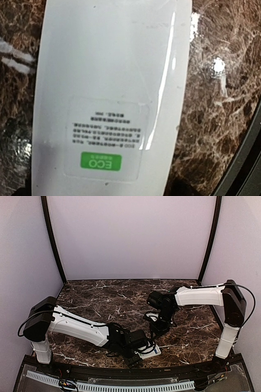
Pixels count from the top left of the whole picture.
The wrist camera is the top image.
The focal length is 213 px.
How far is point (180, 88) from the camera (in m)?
0.07
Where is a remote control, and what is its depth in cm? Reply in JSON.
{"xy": [112, 104], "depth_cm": 7.3}
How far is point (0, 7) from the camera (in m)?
0.09
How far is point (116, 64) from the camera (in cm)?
7.2
